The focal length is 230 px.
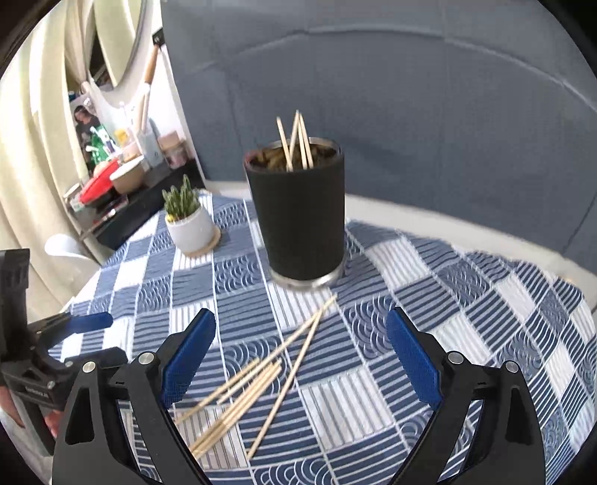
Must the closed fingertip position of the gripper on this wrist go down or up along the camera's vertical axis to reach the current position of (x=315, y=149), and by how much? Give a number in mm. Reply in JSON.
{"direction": "up", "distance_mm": 156}

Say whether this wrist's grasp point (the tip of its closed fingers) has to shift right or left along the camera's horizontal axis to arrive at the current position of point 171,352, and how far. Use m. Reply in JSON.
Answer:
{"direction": "left", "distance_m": 0.050}

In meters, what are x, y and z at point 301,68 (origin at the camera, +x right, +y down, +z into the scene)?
(0.006, -0.295, 0.290)

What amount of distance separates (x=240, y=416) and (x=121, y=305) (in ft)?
0.92

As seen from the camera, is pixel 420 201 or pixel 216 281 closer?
pixel 216 281

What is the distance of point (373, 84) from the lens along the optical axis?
0.26 metres

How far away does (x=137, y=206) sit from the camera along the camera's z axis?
451 millimetres

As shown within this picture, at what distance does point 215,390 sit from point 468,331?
0.30 m

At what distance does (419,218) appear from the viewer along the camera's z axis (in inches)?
14.57

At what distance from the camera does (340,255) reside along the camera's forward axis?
0.970 feet

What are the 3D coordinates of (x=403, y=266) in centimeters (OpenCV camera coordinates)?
(14.9, 2.4, 29.9)

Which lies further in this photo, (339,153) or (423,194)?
(423,194)

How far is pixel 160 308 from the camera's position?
29.3cm

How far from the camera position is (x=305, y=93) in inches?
12.62

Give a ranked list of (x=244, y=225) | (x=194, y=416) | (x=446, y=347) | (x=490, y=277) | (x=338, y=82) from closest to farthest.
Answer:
1. (x=194, y=416)
2. (x=446, y=347)
3. (x=490, y=277)
4. (x=338, y=82)
5. (x=244, y=225)

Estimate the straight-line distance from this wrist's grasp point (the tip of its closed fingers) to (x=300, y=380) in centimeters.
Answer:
12.7

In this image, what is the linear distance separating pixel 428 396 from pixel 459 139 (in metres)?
0.35

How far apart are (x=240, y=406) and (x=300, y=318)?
0.13 meters

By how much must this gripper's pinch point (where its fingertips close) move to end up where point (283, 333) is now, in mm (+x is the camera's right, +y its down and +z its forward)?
(-18, 60, 123)

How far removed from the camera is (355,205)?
41.9 centimetres

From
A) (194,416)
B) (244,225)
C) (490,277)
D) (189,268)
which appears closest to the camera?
(194,416)

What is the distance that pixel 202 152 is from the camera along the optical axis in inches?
21.14

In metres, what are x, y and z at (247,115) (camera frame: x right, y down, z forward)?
(-0.103, -0.271, 0.401)

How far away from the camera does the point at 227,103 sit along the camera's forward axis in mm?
397

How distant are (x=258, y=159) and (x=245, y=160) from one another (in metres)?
0.03

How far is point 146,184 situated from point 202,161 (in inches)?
6.68
